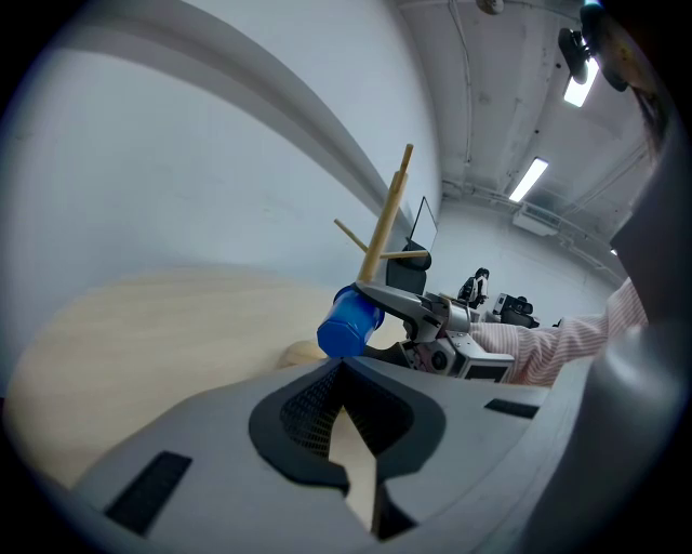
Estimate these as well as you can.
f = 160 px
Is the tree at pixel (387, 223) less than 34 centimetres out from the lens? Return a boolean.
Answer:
true
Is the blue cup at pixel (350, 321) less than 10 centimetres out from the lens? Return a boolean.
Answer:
false
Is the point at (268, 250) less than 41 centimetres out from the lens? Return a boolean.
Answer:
false
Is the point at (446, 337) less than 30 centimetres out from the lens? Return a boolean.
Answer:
true
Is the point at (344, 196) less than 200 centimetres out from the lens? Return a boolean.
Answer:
true
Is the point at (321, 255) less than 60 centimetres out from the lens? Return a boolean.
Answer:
false
